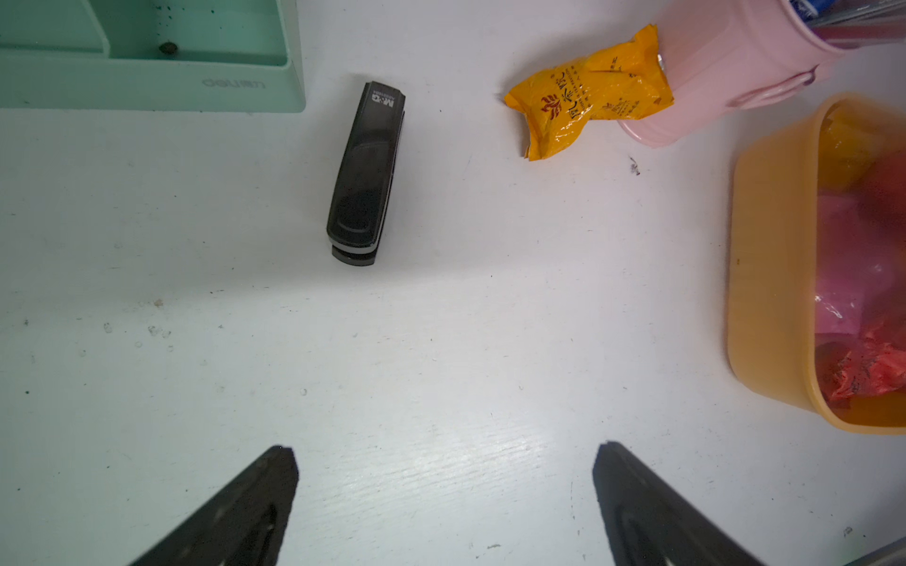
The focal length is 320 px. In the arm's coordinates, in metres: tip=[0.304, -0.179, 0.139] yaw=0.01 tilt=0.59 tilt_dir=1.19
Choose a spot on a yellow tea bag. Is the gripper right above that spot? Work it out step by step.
Yellow tea bag: pixel (589, 94)
Going straight down, the gripper lands at: (403, 371)
Error right in the image ≈ 0.120 m
Error up in the image ≈ 0.178 m
Image right, in the arm's axes = (cos(yaw), sin(yaw)) = (cos(0.01), sin(0.01)) = (1.000, 0.010)
Image up, in the arm's axes = (-sin(yaw), cos(yaw)) = (-0.010, 1.000)
Move = error right * image right + error up * image up = 0.120 * (1.000, 0.010) + 0.178 * (-0.010, 1.000) = (0.118, 0.179) m
Target = tip + move = (0.304, -0.179) + (0.118, 0.179) = (0.422, 0.000) m
Length of the move = sqrt(0.118^2 + 0.179^2) = 0.214 m
Lined up (within 0.02 m)? 0.214 >= 0.02, so no
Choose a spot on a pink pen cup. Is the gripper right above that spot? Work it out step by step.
Pink pen cup: pixel (725, 68)
Going straight down, the gripper lands at: (403, 371)
Error right in the image ≈ 0.193 m
Error up in the image ≈ 0.183 m
Image right, in the arm's axes = (cos(yaw), sin(yaw)) = (cos(0.01), sin(0.01)) = (1.000, 0.010)
Image up, in the arm's axes = (-sin(yaw), cos(yaw)) = (-0.010, 1.000)
Move = error right * image right + error up * image up = 0.193 * (1.000, 0.010) + 0.183 * (-0.010, 1.000) = (0.191, 0.185) m
Target = tip + move = (0.304, -0.179) + (0.191, 0.185) = (0.495, 0.006) m
Length of the move = sqrt(0.191^2 + 0.185^2) = 0.266 m
Lined up (within 0.02 m)? 0.266 >= 0.02, so no
